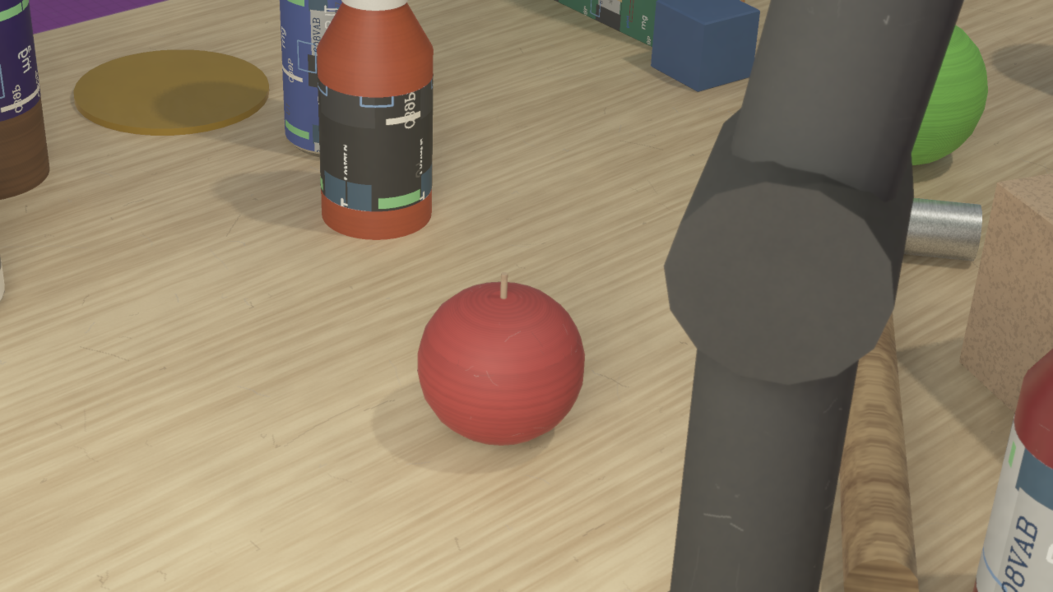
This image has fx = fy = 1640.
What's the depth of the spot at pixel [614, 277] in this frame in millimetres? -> 742 mm.
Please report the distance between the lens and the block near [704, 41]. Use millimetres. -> 903 mm.
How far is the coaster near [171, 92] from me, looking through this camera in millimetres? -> 882 mm.
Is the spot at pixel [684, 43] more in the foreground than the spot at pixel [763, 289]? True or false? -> False.
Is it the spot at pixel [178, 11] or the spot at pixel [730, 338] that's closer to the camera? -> The spot at pixel [730, 338].
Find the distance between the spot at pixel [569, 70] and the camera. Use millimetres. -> 939 mm.
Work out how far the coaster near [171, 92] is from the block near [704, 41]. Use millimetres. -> 291 mm.
